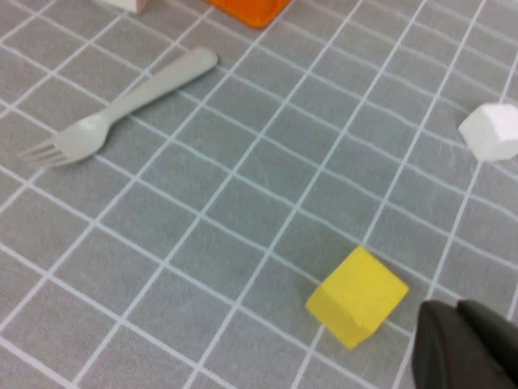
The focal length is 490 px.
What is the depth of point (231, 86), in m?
0.346
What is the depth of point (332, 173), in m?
0.320
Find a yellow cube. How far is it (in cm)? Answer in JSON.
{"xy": [358, 295], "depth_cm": 24.2}
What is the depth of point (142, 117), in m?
0.318
